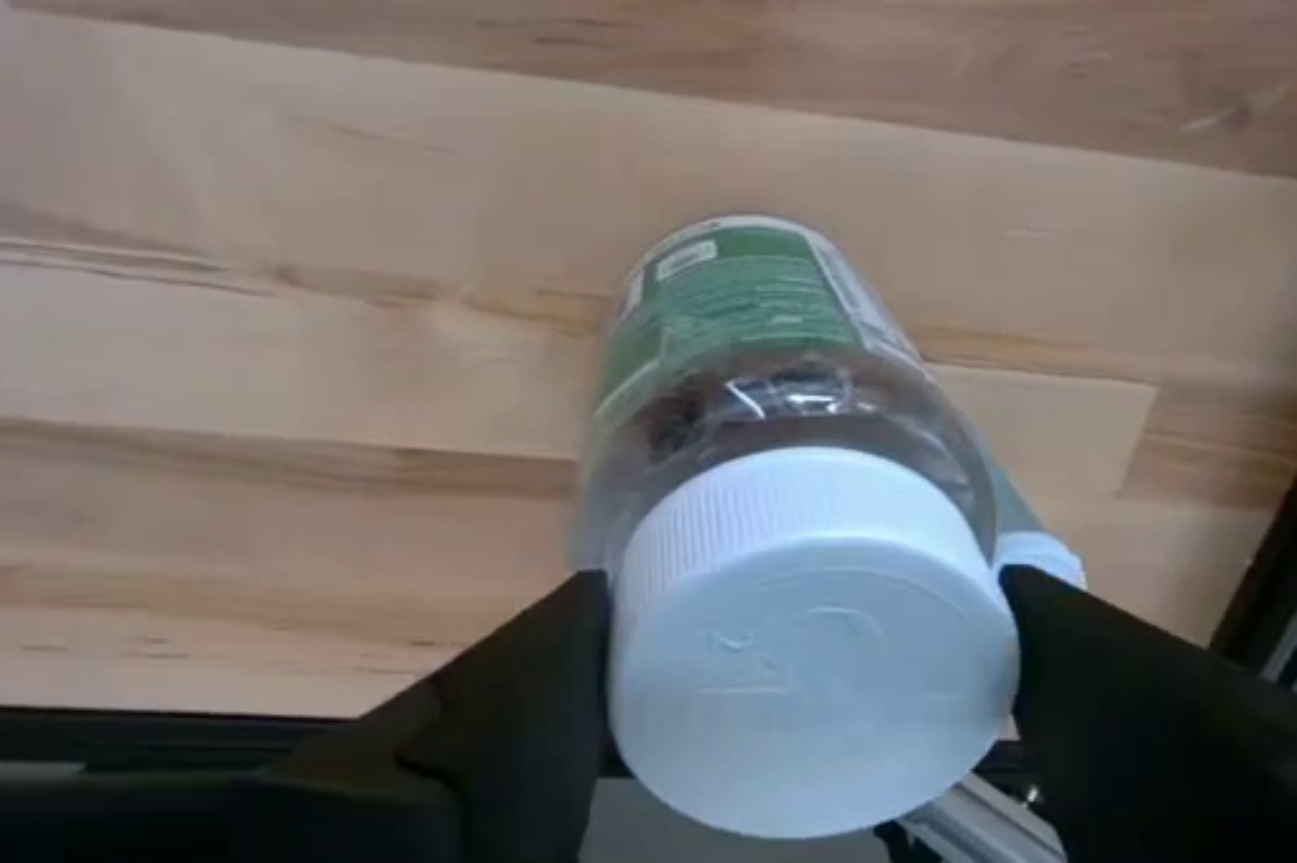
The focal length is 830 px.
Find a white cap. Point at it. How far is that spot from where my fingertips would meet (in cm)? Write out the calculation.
Where the fingertips would meet: pixel (817, 599), depth ~ 10.9 cm
White cap: pixel (813, 677), depth ~ 9.1 cm
Ahead = object depth - fingertip depth = 9.1 - 10.9 = -1.8 cm
Right of the fingertips ~ -0.2 cm
Down from the fingertips ~ 0.6 cm
Total distance = sqrt(ahead**2 + right**2 + down**2) = sqrt((-1.8)**2 + (-0.2)**2 + 0.6**2) = 1.9 cm
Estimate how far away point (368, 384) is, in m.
0.195
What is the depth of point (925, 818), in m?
0.253
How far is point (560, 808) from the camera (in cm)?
8.1
